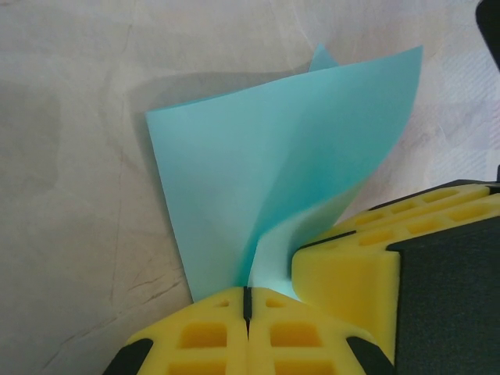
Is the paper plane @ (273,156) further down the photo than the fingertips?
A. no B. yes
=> A
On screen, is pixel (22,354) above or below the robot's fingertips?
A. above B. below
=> B
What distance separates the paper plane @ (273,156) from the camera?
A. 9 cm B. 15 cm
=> A
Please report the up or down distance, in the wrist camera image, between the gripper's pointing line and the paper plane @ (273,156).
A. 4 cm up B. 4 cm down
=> A
